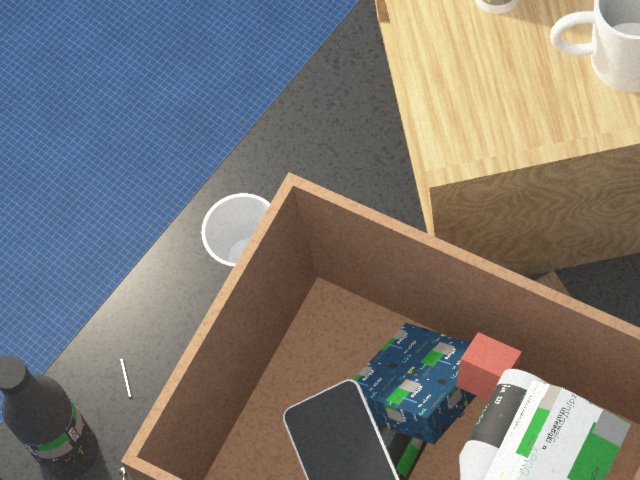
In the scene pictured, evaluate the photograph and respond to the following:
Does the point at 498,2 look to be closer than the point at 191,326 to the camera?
Yes

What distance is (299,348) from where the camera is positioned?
183.4cm

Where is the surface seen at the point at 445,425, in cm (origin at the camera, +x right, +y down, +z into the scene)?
(11.3, 16.7, 167.8)

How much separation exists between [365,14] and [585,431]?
64.0 centimetres

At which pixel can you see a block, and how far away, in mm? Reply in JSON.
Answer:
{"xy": [485, 365], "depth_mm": 1645}

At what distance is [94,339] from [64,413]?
18.5cm

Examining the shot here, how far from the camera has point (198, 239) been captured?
6.218 feet

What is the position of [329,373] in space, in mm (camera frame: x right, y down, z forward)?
(9, 130, 1821)

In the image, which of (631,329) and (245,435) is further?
(245,435)

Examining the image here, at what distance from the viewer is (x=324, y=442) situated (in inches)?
66.37

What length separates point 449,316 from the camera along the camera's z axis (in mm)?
1768

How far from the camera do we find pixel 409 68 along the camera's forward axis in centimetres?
166.6

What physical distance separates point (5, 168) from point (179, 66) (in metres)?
0.305

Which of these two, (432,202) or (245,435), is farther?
(245,435)

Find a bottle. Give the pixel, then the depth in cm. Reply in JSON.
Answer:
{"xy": [46, 421], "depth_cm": 167.2}

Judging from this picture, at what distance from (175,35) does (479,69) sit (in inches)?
49.90

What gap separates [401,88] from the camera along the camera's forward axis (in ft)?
6.306

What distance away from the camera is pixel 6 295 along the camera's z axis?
271.6 cm

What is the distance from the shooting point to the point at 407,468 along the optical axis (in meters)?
1.727
